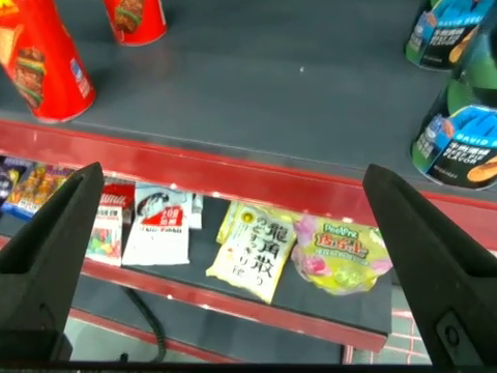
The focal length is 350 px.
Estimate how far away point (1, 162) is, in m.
0.875
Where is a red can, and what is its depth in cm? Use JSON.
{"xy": [19, 25], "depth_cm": 25.5}
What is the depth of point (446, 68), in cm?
32.7
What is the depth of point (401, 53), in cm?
35.4
